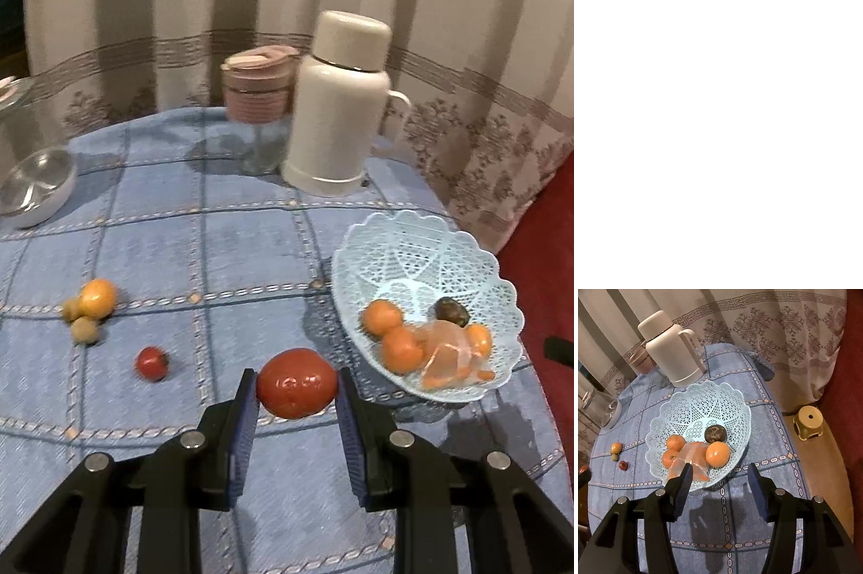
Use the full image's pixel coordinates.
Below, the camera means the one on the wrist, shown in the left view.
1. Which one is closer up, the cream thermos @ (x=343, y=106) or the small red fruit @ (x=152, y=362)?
The small red fruit.
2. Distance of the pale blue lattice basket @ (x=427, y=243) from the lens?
Approximately 35 cm.
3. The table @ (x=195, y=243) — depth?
Approximately 35 cm.
